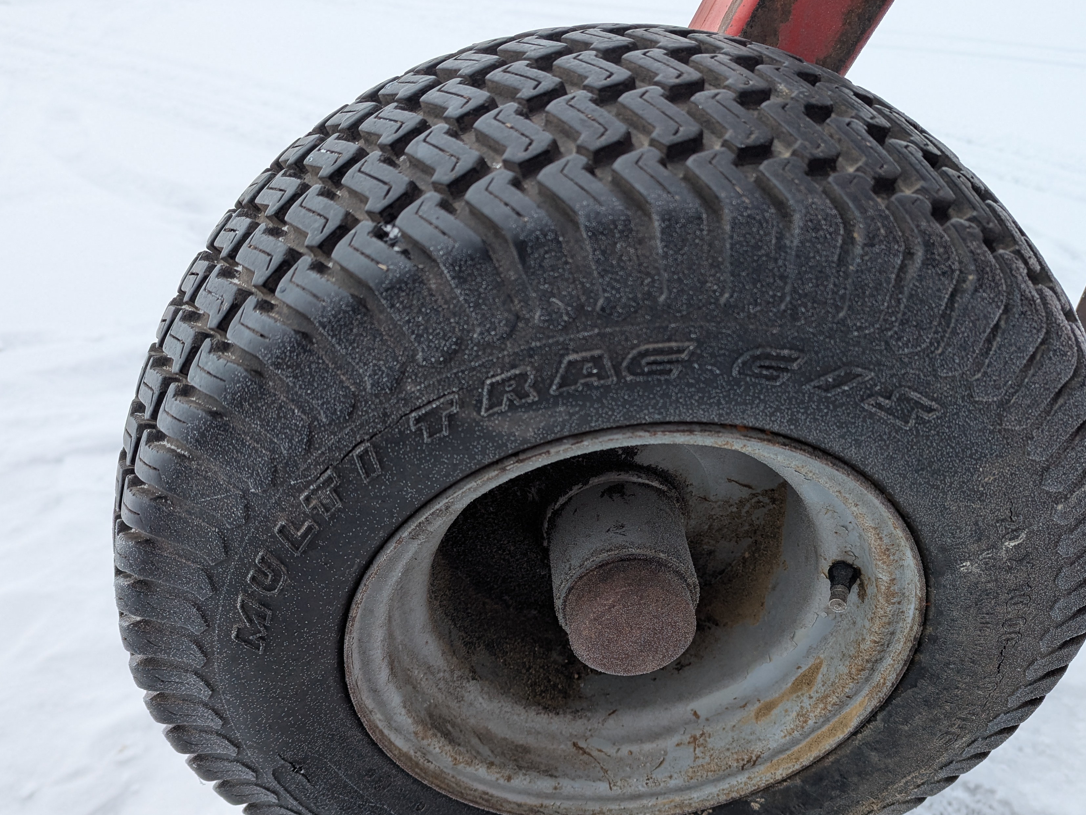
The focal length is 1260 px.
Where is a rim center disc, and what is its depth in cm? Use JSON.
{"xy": [678, 715], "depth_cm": 59.3}
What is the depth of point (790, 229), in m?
0.417
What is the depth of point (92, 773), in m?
0.677
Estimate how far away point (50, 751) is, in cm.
68.6
